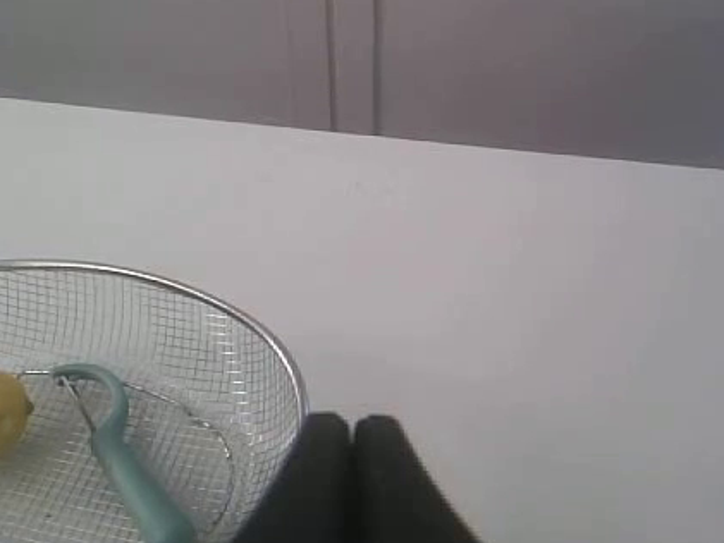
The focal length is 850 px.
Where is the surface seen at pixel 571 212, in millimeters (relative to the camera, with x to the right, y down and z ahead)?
(169, -48, 689)

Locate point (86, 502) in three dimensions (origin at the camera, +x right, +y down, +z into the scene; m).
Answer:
(-0.162, 0.136, 0.500)

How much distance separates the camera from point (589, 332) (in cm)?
59.7

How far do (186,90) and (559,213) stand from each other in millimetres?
823

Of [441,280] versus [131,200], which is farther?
[131,200]

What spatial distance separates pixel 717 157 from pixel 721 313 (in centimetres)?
73.8

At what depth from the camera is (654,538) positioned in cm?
48.9

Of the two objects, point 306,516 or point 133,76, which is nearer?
point 306,516

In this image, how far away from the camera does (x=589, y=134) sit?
126.8cm

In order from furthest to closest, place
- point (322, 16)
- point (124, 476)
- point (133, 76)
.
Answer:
point (133, 76)
point (322, 16)
point (124, 476)

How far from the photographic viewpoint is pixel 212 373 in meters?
0.546

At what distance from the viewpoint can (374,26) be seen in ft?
3.947

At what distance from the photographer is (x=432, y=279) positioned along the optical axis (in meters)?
0.637

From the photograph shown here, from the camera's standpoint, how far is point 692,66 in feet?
3.836

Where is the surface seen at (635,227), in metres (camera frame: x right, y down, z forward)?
(0.215, -0.035, 0.674)

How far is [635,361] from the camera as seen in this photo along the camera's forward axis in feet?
1.896

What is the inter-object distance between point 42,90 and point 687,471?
121.6 centimetres

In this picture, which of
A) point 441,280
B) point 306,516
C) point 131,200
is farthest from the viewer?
point 131,200

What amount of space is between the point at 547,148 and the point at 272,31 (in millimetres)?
450

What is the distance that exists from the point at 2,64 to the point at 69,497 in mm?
1077

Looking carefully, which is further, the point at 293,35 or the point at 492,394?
the point at 293,35

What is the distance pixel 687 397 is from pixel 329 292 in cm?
25.3

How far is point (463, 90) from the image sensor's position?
4.105ft
